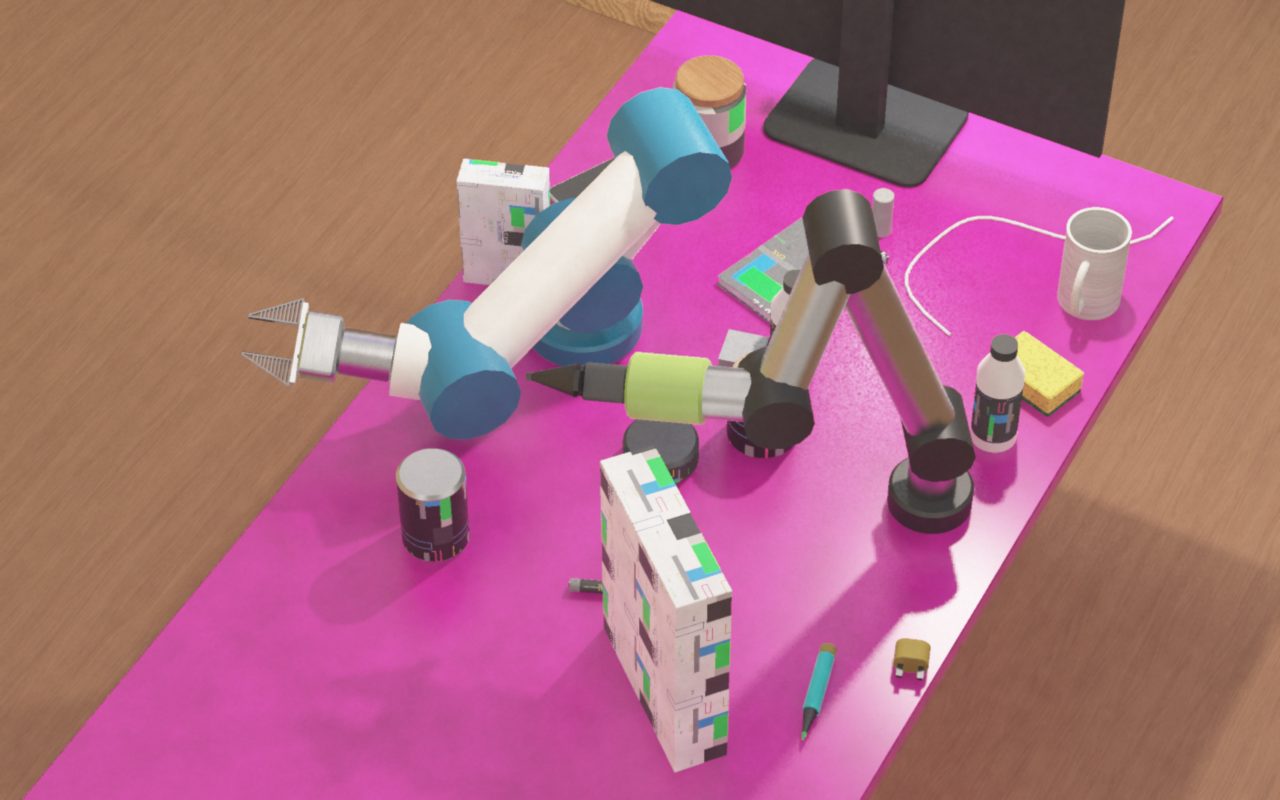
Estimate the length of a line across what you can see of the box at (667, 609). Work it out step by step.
Actual span ≈ 29.6 cm
Edge pixels: (600, 471), (727, 732)
Apparent span = sqrt((727 - 600)^2 + (732 - 471)^2) = 290 px
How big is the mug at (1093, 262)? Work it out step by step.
Actual span ≈ 13.0 cm
Edge pixels: (1084, 319), (1102, 208)
Apparent span = sqrt((1102 - 1084)^2 + (319 - 208)^2) = 112 px
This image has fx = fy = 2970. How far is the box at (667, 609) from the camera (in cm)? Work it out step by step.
Depth = focal length * actual span / apparent span = 2970 * 29.6 / 290 = 303.1 cm
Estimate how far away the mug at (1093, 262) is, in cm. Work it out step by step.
Depth = focal length * actual span / apparent span = 2970 * 13.0 / 112 = 344.7 cm
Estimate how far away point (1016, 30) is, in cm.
346.0
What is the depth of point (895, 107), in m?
3.70
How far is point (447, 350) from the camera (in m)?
3.21
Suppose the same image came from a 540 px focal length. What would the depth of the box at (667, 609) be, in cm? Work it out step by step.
Depth = focal length * actual span / apparent span = 540 * 29.6 / 290 = 55.1 cm
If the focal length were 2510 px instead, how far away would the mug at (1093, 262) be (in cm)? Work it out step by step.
Depth = focal length * actual span / apparent span = 2510 * 13.0 / 112 = 291.3 cm
